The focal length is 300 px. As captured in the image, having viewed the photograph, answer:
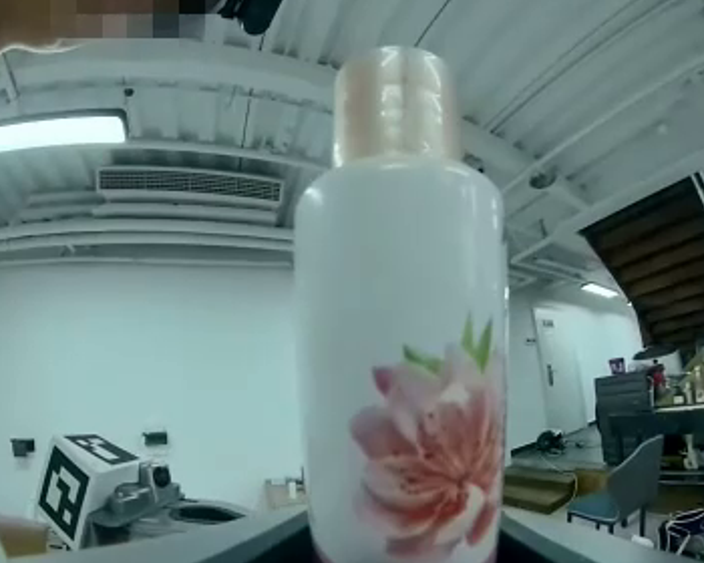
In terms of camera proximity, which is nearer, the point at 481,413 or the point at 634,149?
the point at 481,413

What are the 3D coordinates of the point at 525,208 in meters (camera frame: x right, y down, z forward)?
(1.728, -0.832, 2.870)

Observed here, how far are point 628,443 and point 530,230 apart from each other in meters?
2.274

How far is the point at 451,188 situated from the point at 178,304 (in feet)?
9.361

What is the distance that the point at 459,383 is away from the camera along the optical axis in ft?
0.214

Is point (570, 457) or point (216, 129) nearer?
point (216, 129)

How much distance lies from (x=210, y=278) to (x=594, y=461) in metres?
4.029

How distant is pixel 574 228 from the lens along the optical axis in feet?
8.791

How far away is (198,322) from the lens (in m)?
2.497

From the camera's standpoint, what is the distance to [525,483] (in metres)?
2.235

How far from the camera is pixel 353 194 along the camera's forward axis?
8.2cm

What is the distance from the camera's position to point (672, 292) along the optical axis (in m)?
2.504

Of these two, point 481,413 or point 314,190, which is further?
point 314,190

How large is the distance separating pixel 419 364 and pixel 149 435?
108.35 inches

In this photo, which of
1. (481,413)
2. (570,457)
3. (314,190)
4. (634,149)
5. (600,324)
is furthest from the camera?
(600,324)

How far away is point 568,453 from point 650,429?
170.7 cm

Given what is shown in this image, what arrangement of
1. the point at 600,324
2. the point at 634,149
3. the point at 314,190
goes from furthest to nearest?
the point at 600,324 > the point at 634,149 > the point at 314,190

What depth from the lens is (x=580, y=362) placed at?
4.000 metres

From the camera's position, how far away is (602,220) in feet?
8.638

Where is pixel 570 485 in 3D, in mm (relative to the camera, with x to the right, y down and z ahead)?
(1927, 1739, 1841)

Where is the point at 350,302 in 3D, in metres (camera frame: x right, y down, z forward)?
(0.000, 0.005, 0.075)

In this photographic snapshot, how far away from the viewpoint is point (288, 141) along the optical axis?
2.134 metres

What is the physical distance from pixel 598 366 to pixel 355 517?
20.269 ft
